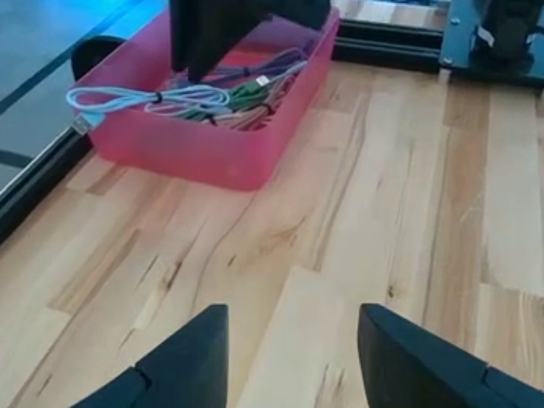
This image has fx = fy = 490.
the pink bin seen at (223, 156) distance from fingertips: 310 mm
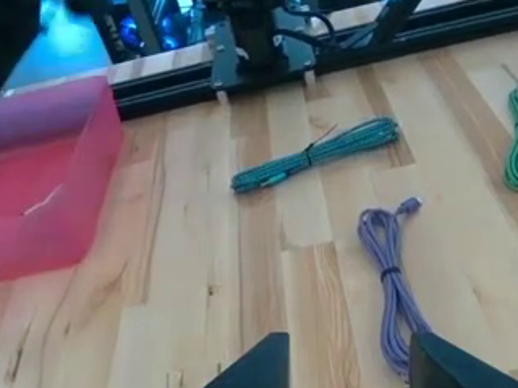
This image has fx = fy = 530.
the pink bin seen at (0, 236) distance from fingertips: 421 mm
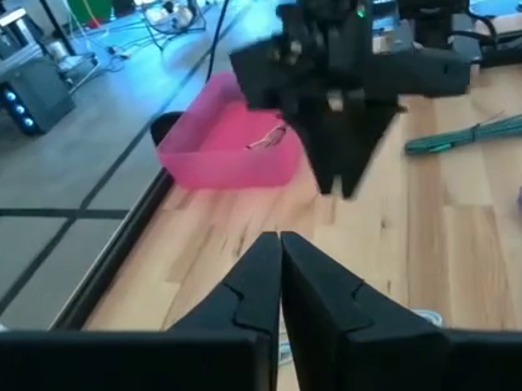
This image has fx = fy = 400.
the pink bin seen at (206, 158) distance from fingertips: 417 mm
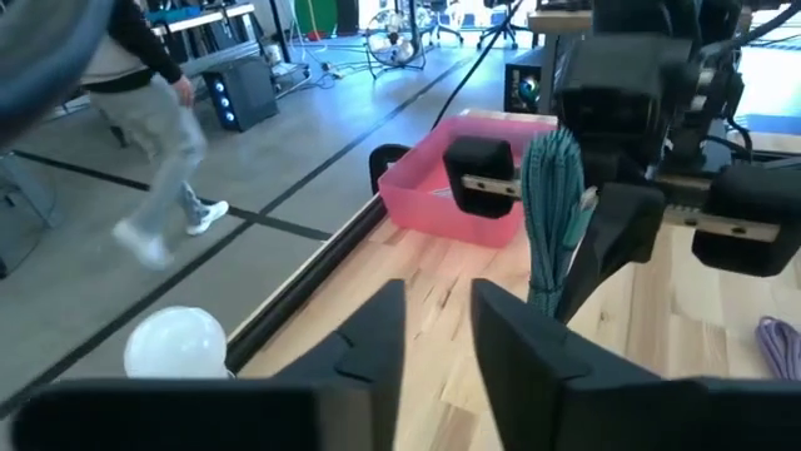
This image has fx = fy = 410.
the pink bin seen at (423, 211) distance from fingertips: 420 mm
